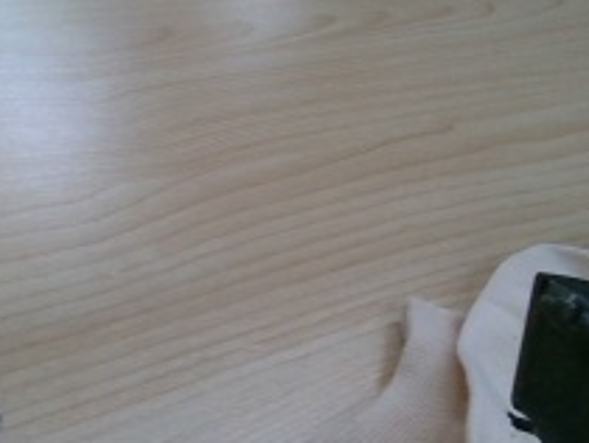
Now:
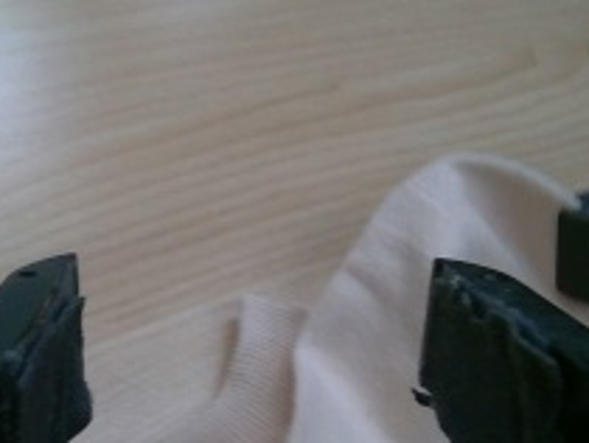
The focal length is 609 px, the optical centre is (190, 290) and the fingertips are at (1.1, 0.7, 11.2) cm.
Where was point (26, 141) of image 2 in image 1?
[166, 172]
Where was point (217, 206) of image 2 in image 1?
[348, 238]
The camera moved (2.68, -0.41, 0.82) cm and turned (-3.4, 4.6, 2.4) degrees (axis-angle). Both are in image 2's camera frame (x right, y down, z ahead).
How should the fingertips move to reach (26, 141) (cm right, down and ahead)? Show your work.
In image 1: (166, 172)
Lens distortion: small
Without the rotation = (166, 172) rotated by (3.4, -4.6, -2.4) degrees = (110, 135)
Parallax in x = 110 - 26 = 84 px
Pixels from centre = 110 - 190 = -80 px
Depth = (focal length · move right - pixels from centre · move ahead) / parallax = (609 · 2.68 - (-80) · 0.82) / 84 = (1632.12 - (-65.6)) / 84 = 1697.72 / 84 = 20.2 cm
Right of the camera = (x - centre x) · depth / focal length = (26 - 190) · 20.2 / 609 = -5.4 cm
Down from the camera = (y - centre y) · depth / focal length = (141 - 290) · 20.2 / 609 = -4.9 cm
From the fingertips = (right, down, depth) - fingertips = (-5.4, -4.9, 20.2) - (1.1, 0.7, 11.2) = (-6.5, -5.6, 9.0) cm
Is that point where the fingertips would close? no
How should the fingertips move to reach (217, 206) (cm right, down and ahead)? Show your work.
In image 1: (348, 238)
Lens distortion: small
Without the rotation = (348, 238) rotated by (3.4, -4.6, -2.4) degrees = (295, 197)
Parallax in x = 295 - 217 = 78 px
Pixels from centre = 295 - 190 = 105 px
Depth = (focal length · move right - pixels from centre · move ahead) / parallax = (609 · 2.68 - 105 · 0.82) / 78 = (1632.12 - 86.1) / 78 = 1546.02 / 78 = 19.8 cm
Right of the camera = (x - centre x) · depth / focal length = (217 - 190) · 19.8 / 609 = 0.9 cm
Down from the camera = (y - centre y) · depth / focal length = (206 - 290) · 19.8 / 609 = -2.7 cm
From the fingertips = (right, down, depth) - fingertips = (0.9, -2.7, 19.8) - (1.1, 0.7, 11.2) = (-0.2, -3.4, 8.6) cm
Is that point where the fingertips would close? no
